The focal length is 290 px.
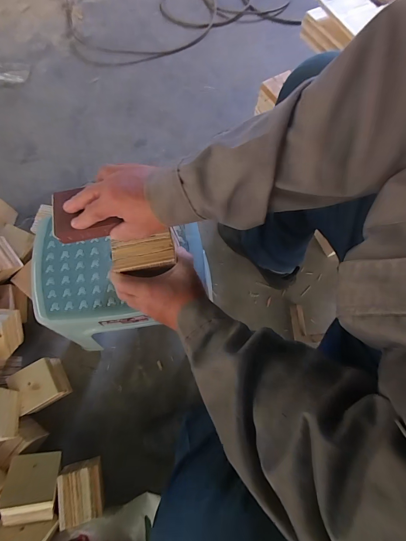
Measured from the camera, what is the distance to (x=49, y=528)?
614 millimetres

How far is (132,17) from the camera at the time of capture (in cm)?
119.2

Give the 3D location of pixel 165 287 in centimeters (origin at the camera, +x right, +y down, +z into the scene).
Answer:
(-5.3, 2.5, 40.8)

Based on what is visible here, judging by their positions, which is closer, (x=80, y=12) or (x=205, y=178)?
(x=205, y=178)

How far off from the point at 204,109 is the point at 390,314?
1.056 meters

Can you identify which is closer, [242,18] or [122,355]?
[122,355]

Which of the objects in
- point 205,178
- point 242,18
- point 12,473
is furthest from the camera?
point 242,18

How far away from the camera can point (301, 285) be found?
82.5cm

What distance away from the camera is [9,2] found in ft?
4.020

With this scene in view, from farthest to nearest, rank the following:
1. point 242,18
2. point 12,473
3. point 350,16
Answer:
point 242,18
point 350,16
point 12,473

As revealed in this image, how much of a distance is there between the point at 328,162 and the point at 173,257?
0.759ft

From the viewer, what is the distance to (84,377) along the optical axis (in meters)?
0.751

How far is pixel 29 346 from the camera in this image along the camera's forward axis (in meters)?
0.776

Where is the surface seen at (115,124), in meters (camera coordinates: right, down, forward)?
(-0.306, -0.515, 1.012)

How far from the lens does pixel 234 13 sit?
121.2 centimetres

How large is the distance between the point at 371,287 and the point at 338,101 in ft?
0.542

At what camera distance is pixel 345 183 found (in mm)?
281

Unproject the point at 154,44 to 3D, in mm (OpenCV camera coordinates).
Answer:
(-200, -940, 1196)

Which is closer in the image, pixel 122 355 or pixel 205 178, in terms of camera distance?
pixel 205 178

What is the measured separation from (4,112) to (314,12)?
1.152 m

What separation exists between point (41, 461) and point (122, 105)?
1.097 meters

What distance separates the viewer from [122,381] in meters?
0.757

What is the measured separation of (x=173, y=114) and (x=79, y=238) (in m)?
0.794
